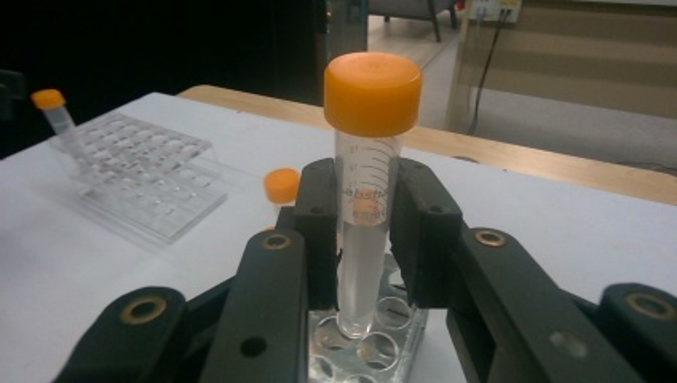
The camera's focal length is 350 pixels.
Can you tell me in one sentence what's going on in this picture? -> A black two-fingered gripper holds a clear plastic tube with an orange cap above a rack with round holes, while another rack and more orange-capped tubes are on the white tabletop behind it.
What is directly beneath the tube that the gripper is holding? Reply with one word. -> Rack
The metal rack at (382, 339) or the spot at pixel (182, 224): which one is farther away from the camera? -> spot at pixel (182, 224)
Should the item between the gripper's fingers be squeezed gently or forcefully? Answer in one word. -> Gently
